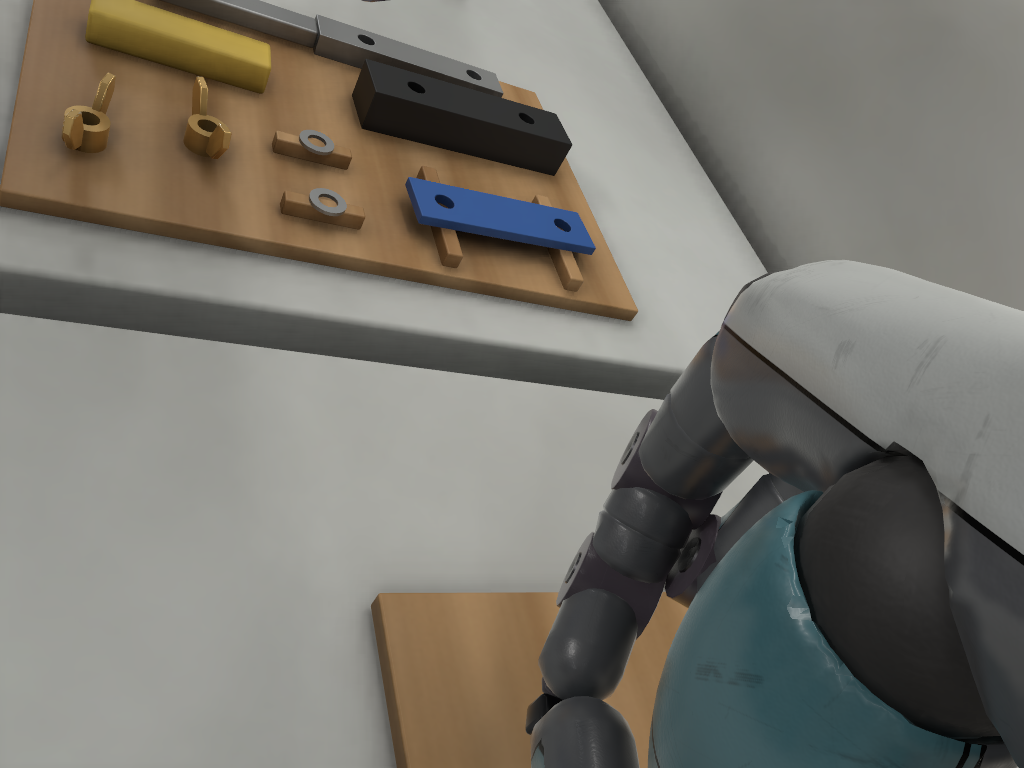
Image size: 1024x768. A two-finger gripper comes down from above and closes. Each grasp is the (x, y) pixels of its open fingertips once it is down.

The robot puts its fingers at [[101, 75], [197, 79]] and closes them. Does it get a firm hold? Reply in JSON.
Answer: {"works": false, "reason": "misses"}

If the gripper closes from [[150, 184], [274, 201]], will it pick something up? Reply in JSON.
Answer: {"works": false, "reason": "misses"}

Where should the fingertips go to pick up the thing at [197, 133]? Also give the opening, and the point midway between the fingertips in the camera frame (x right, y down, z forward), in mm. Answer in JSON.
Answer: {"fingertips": [[140, 123], [259, 145]], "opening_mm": 48, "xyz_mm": [-130, -105, 370]}

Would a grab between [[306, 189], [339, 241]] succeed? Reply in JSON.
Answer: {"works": true}

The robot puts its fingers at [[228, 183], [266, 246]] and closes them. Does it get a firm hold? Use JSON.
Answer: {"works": false, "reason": "misses"}

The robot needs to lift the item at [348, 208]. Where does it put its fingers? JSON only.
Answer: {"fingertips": [[302, 185], [338, 245]]}

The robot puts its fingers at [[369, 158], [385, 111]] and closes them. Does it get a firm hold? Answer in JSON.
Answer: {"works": false, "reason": "misses"}

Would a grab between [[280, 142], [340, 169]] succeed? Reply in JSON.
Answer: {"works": false, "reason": "too_narrow"}

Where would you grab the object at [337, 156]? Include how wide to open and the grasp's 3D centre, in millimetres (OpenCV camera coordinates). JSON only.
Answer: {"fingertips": [[300, 190], [317, 122]], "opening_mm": 60, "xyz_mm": [-92, -104, 400]}

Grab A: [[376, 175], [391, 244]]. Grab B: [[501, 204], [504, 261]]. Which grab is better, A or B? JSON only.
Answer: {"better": "B", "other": "misses"}

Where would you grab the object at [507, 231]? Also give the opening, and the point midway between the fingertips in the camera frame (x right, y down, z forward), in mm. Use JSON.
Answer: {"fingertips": [[462, 177], [506, 282]], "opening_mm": 76, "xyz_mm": [-14, -75, 423]}

